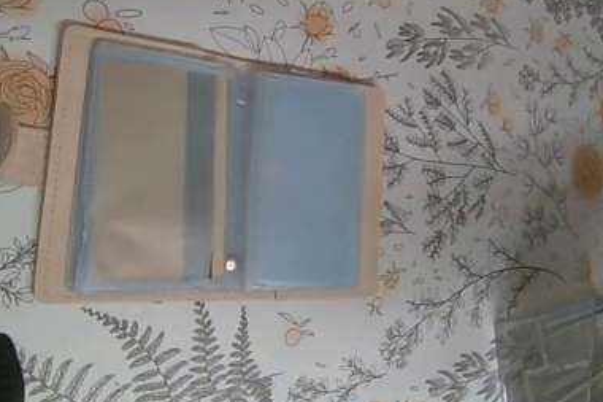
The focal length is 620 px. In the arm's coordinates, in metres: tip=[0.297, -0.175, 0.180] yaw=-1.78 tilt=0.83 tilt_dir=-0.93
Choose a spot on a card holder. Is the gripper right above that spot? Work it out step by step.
Card holder: pixel (213, 170)
Where the gripper would land: (58, 281)
Gap right in the picture ≈ 0.059 m
Gap up in the picture ≈ 0.042 m
Picture right, in the arm's axes = (cos(yaw), sin(yaw)) = (cos(-1.78), sin(-1.78)) = (-0.208, -0.978)
Picture up, in the arm's axes = (-sin(yaw), cos(yaw)) = (0.978, -0.208)
Move = gap right × picture right + gap up × picture up = 0.059 × (-0.208, -0.978) + 0.042 × (0.978, -0.208) = (0.029, -0.066) m
New position = tip + move = (0.297, -0.175) + (0.029, -0.066) = (0.326, -0.241) m
Length of the move = √(0.029² + (-0.066)²) = 0.072 m
Lined up (within 0.02 m)? 0.072 ≥ 0.02, so no
